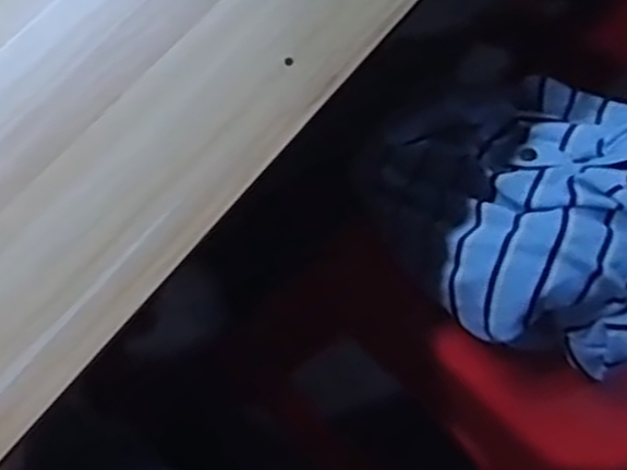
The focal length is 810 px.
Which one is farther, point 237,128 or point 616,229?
point 616,229

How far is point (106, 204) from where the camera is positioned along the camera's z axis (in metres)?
0.515

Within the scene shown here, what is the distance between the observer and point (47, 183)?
20.11 inches

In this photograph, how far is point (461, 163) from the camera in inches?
30.41

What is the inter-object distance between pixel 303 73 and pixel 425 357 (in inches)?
12.21

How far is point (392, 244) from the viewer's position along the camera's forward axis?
2.541ft

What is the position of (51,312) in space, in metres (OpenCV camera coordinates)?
(-0.160, 0.048, 0.482)

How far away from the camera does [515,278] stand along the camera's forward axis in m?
0.699

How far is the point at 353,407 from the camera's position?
111.1 cm

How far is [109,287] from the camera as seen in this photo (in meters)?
0.494

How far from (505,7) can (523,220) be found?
0.602 metres

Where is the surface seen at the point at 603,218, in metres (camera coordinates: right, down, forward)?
(0.228, -0.015, 0.725)

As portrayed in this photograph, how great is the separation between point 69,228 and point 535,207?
0.409 m

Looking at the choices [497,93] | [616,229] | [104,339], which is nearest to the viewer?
[104,339]

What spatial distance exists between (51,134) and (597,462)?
1.715 ft

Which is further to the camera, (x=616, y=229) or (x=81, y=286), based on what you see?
(x=616, y=229)

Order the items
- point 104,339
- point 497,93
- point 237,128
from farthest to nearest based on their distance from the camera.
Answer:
1. point 497,93
2. point 237,128
3. point 104,339

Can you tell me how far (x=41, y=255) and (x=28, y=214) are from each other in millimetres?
30

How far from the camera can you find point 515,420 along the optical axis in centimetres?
74.5

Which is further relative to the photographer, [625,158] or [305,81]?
[625,158]

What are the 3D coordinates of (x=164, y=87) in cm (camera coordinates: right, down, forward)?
(-10.3, -10.1, 54.8)

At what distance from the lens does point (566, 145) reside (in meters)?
0.779

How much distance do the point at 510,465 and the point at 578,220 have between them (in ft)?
0.733
